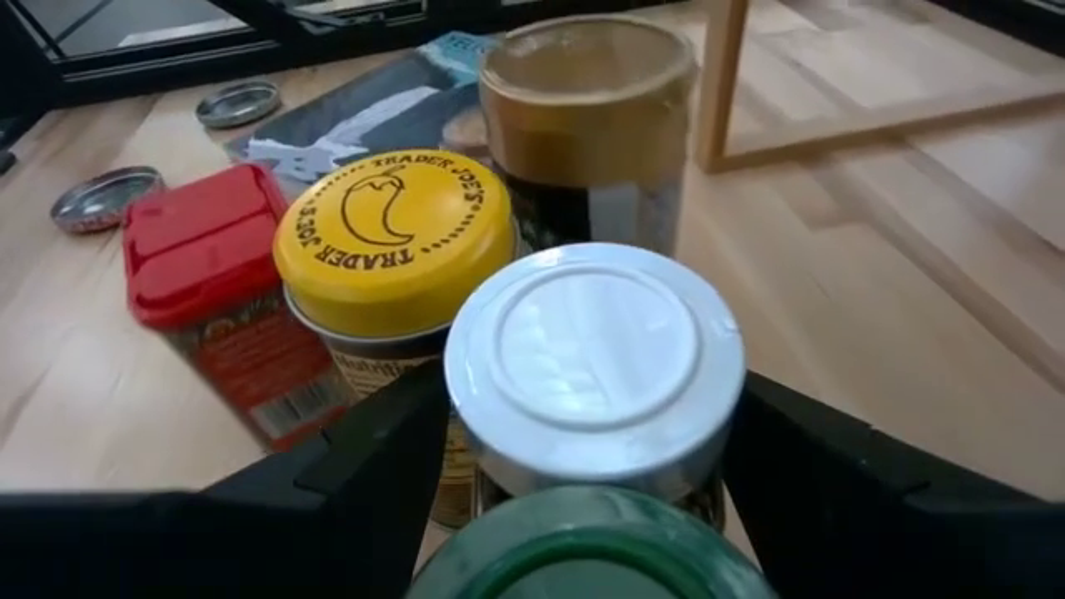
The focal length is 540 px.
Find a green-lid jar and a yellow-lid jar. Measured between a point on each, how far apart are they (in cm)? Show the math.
Green-lid jar: pixel (581, 564), depth ≈ 6.1 cm
Yellow-lid jar: pixel (395, 233), depth ≈ 11.4 cm
Offset across the image ≈ 5.5 cm
Depth offset = 11.4 - 6.1 = 5.3 cm
Distance = √(offset across the image² + depth offset²) = √(5.5² + 5.3²) = 7.6 cm
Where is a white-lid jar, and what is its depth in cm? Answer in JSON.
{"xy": [566, 333], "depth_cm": 8.2}
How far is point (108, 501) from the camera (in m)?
0.035
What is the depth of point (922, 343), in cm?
19.9
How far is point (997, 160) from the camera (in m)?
0.270
